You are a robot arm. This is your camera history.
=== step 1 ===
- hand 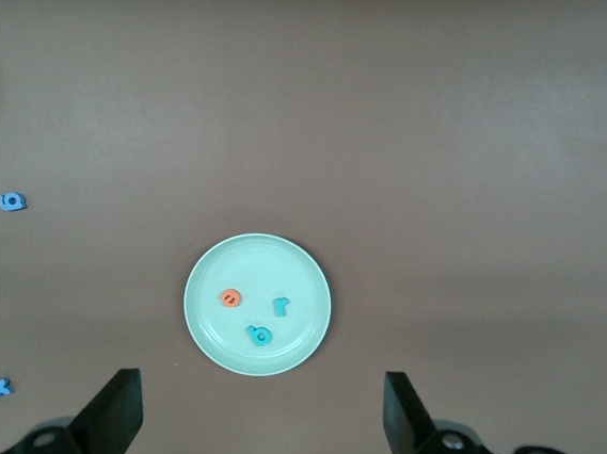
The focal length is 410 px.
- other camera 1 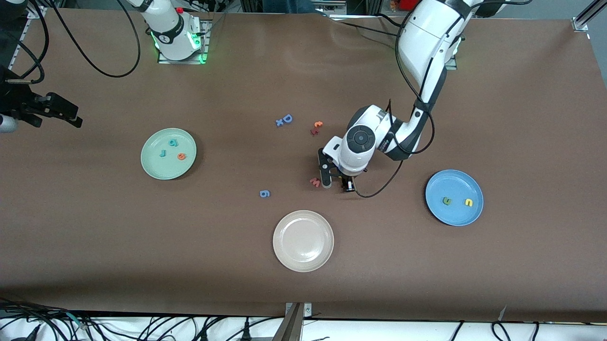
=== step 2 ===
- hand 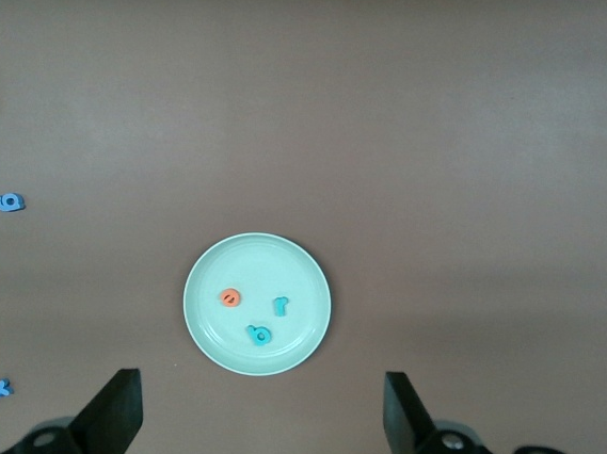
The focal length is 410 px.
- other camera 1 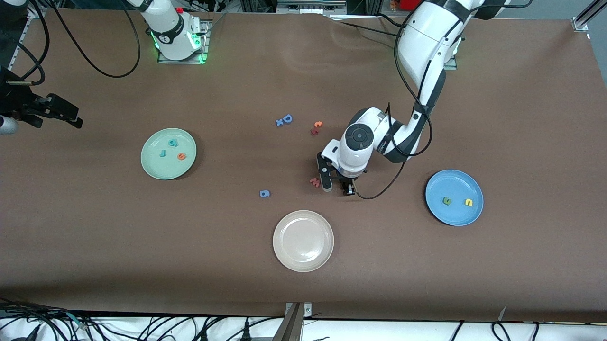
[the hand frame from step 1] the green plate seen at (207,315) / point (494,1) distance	22.0 in
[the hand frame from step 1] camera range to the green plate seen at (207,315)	22.5 in
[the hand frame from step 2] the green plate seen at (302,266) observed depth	21.9 in
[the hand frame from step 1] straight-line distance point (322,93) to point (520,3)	10.8 in
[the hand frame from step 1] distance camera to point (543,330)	22.5 in
